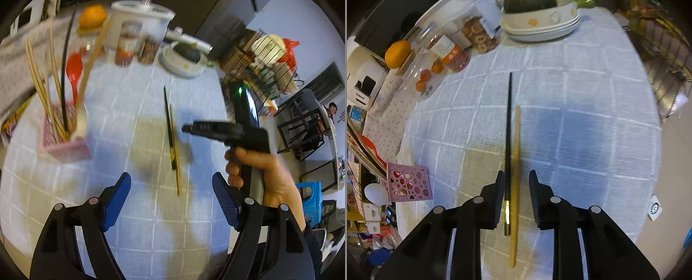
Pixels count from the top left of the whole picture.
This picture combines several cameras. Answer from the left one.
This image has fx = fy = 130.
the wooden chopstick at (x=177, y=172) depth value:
11.3 inches
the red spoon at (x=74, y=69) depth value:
4.9 inches
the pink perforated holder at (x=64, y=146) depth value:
5.3 inches
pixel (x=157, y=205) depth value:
9.5 inches
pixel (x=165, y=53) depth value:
15.2 inches
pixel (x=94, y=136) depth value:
9.6 inches
